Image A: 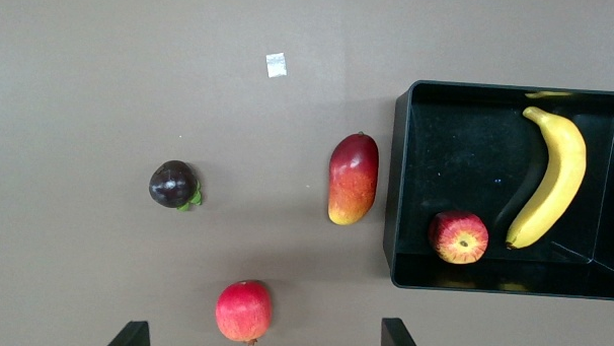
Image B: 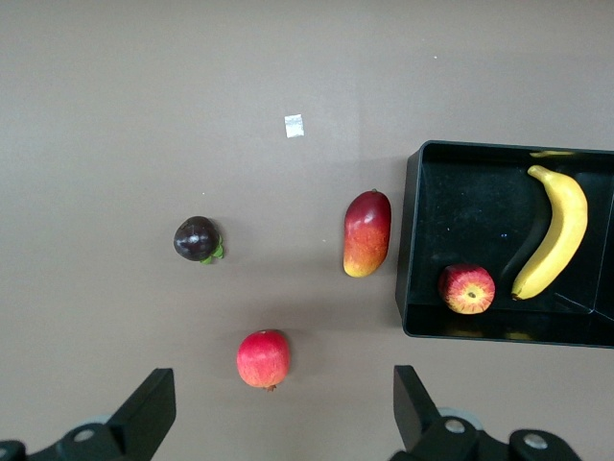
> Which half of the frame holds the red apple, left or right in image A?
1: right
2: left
1
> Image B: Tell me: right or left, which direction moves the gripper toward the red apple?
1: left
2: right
2
